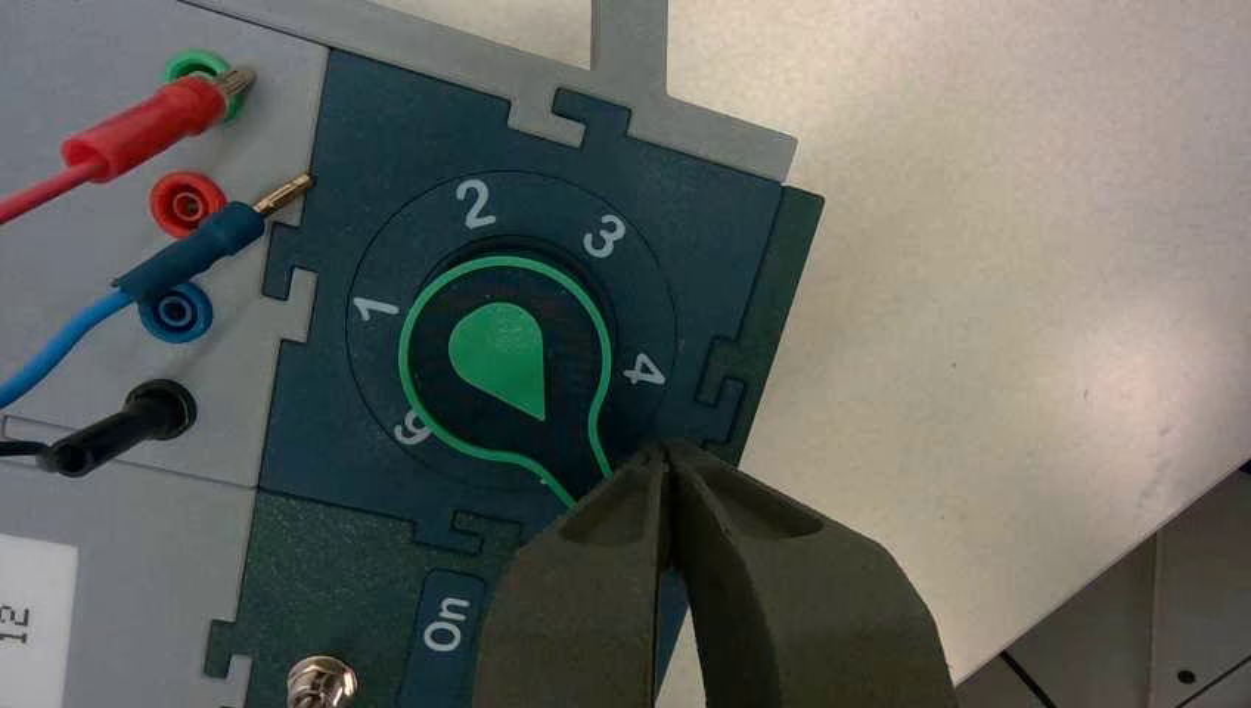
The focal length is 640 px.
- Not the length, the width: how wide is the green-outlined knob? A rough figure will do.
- about 4 centimetres
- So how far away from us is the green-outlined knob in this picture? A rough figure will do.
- about 13 centimetres
